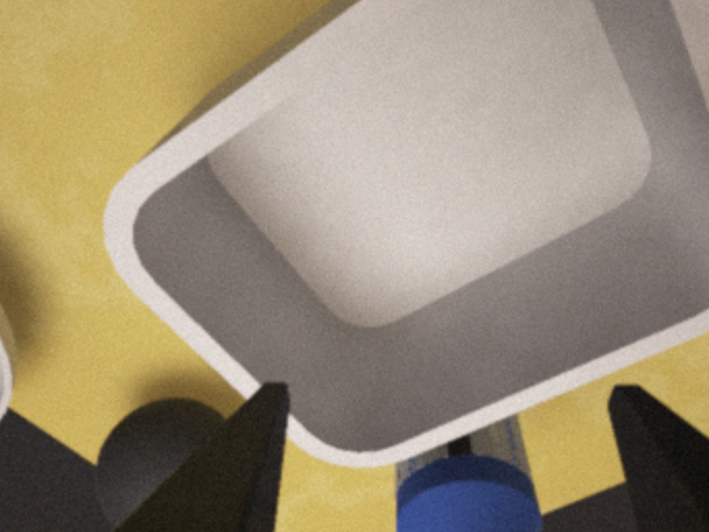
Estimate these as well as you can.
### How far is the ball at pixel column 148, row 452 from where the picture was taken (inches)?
9.9

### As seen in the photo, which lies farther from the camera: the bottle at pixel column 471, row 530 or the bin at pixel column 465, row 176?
bin

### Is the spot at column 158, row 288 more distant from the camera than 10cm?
yes

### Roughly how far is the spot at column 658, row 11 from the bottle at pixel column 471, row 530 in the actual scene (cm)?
16.6

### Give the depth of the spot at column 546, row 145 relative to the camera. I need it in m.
0.217

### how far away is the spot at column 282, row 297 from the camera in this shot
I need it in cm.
23.1

